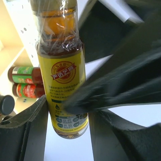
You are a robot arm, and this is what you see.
The distance separating the yellow label near (62, 84) from the fingertips is 51 millimetres.
